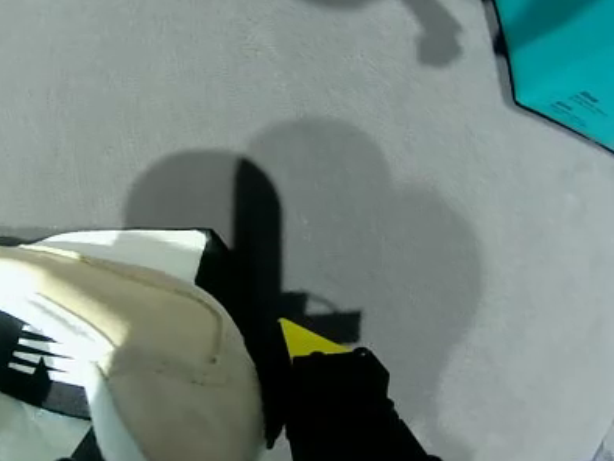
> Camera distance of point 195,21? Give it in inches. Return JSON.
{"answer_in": 5.3}
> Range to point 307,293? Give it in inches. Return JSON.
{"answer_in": 5.9}
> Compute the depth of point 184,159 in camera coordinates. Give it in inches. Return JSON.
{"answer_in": 5.4}
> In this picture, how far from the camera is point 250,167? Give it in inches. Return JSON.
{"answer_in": 5.7}
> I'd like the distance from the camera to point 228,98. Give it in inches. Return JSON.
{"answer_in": 5.5}
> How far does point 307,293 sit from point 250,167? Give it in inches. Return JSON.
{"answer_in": 2.5}
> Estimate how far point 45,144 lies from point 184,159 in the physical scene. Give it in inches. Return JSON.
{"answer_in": 3.0}
